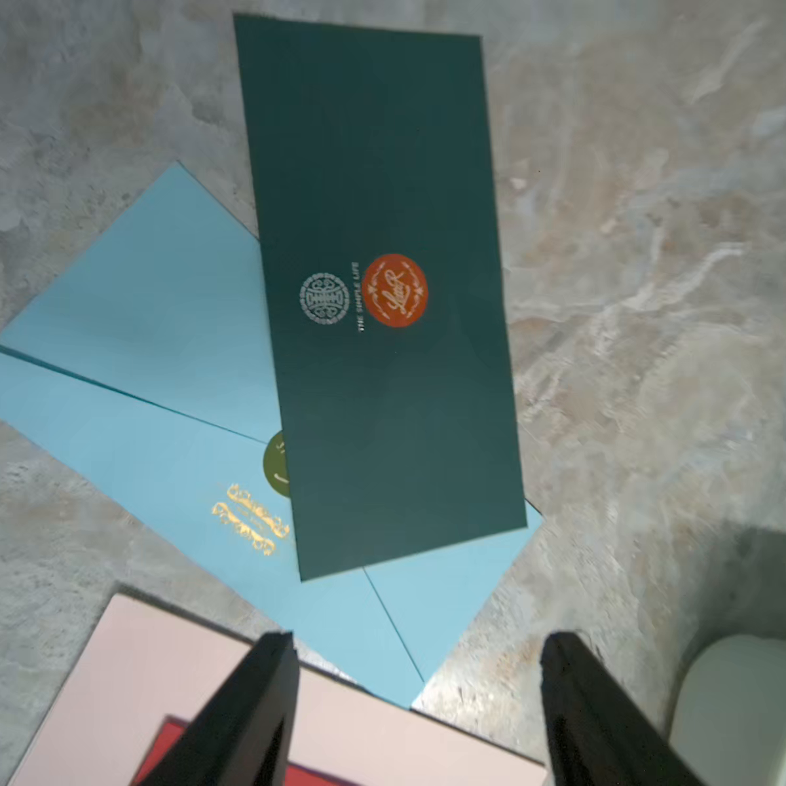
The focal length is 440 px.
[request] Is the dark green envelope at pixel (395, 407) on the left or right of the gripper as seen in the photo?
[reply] left
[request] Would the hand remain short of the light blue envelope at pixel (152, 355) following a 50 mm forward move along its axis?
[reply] yes
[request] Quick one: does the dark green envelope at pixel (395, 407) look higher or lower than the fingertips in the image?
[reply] higher
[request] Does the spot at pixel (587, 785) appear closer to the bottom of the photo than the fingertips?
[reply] yes
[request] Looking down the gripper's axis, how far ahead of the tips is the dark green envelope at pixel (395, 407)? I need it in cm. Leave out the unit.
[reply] 11.7
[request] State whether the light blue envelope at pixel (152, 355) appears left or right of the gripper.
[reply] left
